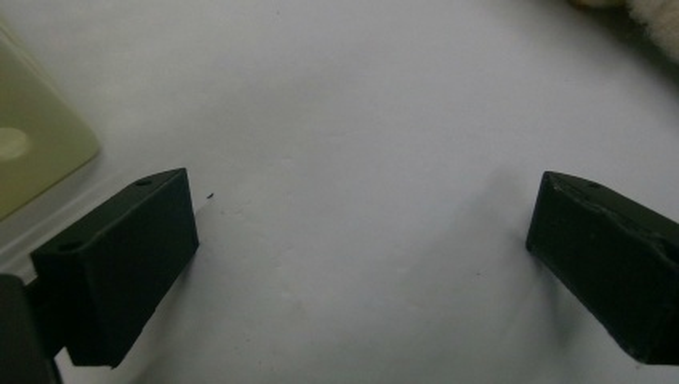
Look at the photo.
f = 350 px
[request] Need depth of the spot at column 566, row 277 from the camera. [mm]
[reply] Relative to the camera, the spot at column 566, row 277 sits at a depth of 76mm.
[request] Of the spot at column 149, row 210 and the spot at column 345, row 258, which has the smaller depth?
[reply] Between the spot at column 345, row 258 and the spot at column 149, row 210, the nearer to the camera turns out to be the spot at column 149, row 210.
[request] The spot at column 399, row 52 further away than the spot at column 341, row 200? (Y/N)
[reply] Y
